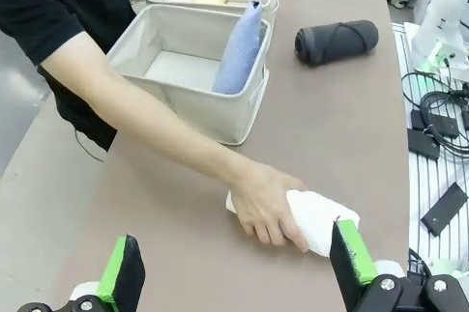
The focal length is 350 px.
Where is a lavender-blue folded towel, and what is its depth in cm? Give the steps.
Location: (239, 49)
Endpoints: (228, 43), (257, 55)
Size in pixels = sqrt((257 - 228)^2 + (55 - 43)^2) = 31 px
True size: about 5.9 cm
Distance from the camera = focal length * true size / size in pixels = 350 * 5.9 / 31 = 66.6 cm
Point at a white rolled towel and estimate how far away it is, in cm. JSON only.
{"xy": [320, 218], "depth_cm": 50.1}
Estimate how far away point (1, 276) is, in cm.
140.1
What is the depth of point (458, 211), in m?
0.663
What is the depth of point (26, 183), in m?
1.696
